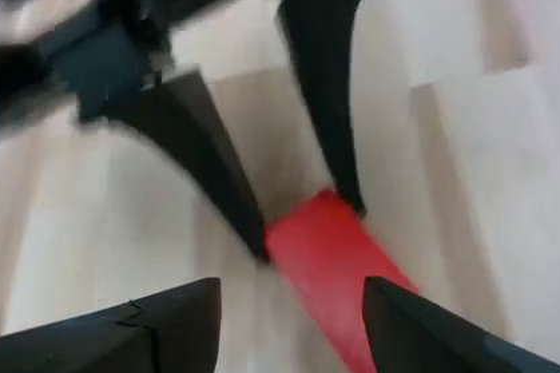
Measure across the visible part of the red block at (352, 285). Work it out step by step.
Actual span ≈ 3.1 cm
Edges: (310, 315), (389, 259)
Span in the image = √((389 − 310)² + (315 − 259)²) = 97 px
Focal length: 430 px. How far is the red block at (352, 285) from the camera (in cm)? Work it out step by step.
Depth = focal length × actual span ÷ span in the image = 430 × 3.1 ÷ 97 = 13.7 cm
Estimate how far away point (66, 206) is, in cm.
20.4
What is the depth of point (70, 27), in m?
0.124
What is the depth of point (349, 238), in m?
0.144
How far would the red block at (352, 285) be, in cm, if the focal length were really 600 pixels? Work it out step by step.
Depth = focal length × actual span ÷ span in the image = 600 × 3.1 ÷ 97 = 19.2 cm
